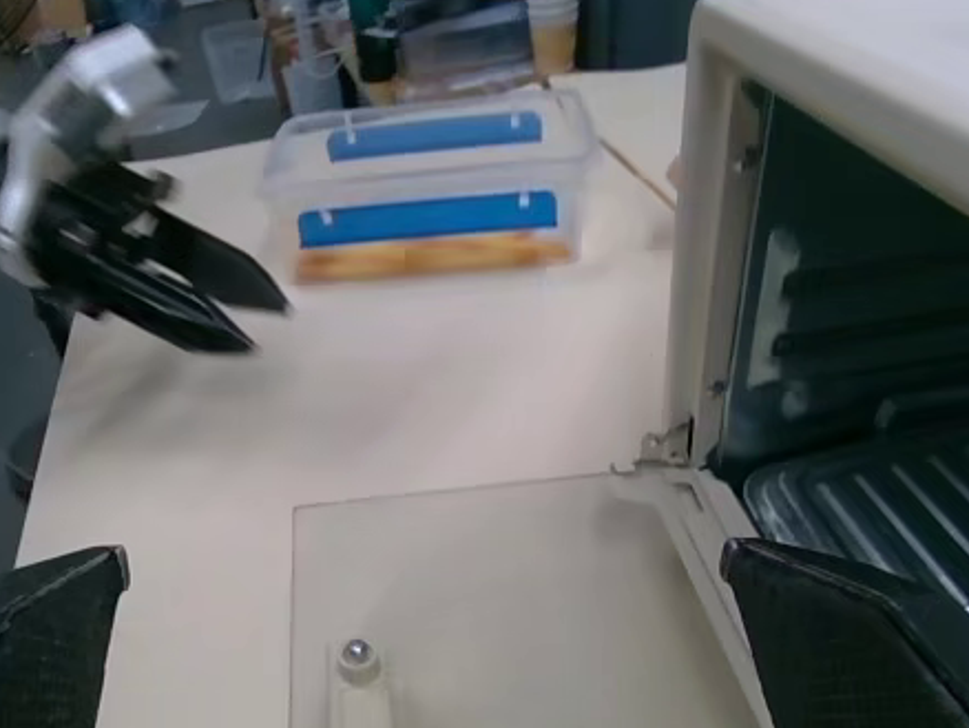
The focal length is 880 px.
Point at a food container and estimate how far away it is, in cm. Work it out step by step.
Pixel: (441, 186)
Endpoints: (270, 207), (585, 172)
Size in pixels = √((585 − 270)² + (207 − 172)²) = 317 px
Physical size ≈ 17.7 cm
Depth = focal length × physical size / size in pixels = 880 × 17.7 / 317 = 49.1 cm
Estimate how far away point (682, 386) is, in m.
0.303
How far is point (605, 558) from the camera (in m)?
0.327
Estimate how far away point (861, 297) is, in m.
0.274
